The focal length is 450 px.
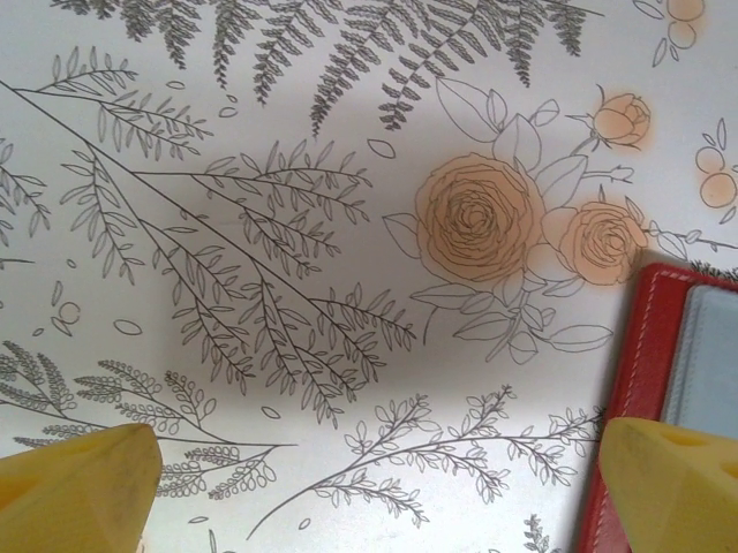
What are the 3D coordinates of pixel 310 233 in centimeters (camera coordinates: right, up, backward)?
(-1.8, 1.3, -13.3)

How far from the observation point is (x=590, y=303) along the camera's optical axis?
0.456 feet

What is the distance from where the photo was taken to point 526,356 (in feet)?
0.45

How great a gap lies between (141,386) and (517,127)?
136 millimetres

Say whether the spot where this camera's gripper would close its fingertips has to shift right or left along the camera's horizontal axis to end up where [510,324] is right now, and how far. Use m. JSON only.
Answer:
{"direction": "right", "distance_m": 0.040}

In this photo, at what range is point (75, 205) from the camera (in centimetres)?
12.7

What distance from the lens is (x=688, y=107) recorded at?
144mm

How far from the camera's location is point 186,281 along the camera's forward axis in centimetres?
12.9

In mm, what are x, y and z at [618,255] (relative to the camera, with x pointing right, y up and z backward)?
(77, 7, -140)

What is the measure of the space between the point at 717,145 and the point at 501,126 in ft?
0.24

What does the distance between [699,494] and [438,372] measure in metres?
0.07

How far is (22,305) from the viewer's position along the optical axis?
125 millimetres

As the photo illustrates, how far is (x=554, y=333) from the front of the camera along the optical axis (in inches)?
5.42

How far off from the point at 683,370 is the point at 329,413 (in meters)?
0.11

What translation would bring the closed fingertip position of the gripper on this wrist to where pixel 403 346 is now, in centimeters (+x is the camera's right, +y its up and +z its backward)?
(0.7, 1.4, -4.0)

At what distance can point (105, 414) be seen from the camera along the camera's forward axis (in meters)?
0.13

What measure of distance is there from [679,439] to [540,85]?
0.354 ft

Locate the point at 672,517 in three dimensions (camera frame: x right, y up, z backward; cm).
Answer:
(4.9, -3.9, -7.3)

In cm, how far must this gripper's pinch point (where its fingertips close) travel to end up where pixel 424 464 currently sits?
4.7

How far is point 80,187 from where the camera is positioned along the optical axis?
0.419 feet

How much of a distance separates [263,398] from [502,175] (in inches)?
3.85

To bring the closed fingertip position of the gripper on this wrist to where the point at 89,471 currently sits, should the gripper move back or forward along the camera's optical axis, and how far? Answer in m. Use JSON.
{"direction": "back", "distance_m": 0.021}
